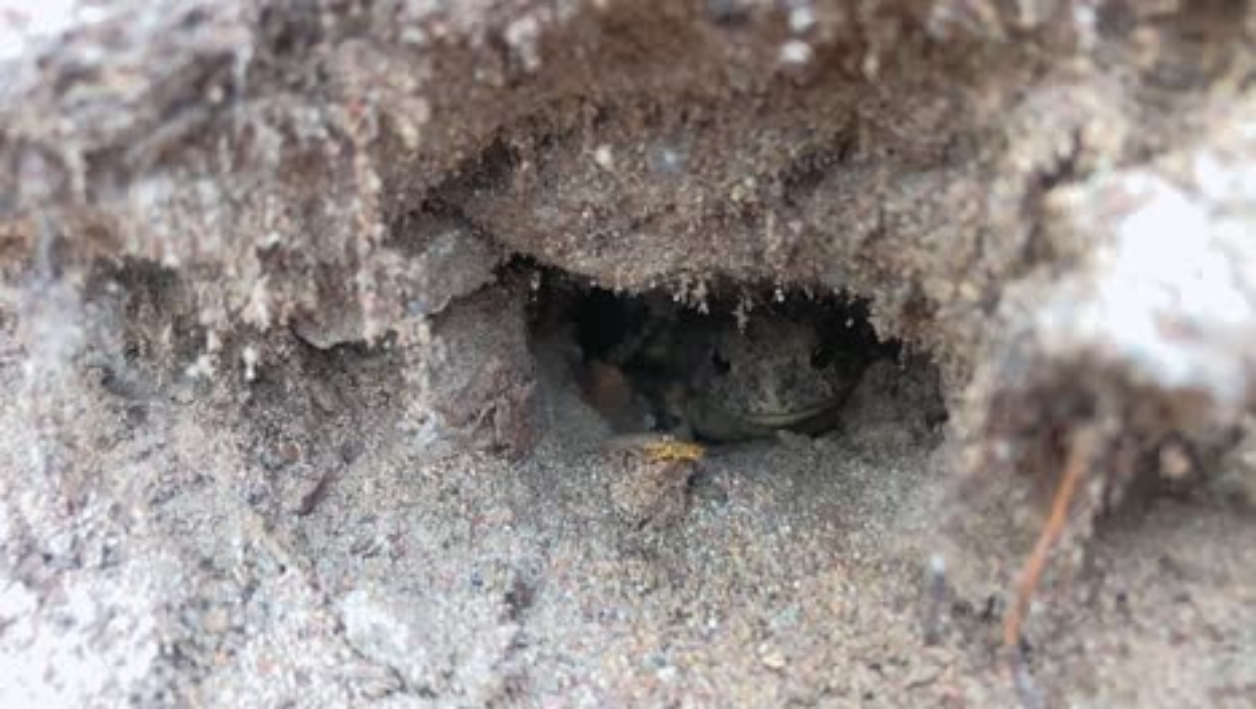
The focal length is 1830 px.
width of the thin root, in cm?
0.3cm

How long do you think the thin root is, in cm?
4.2cm

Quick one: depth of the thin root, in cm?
33.8cm

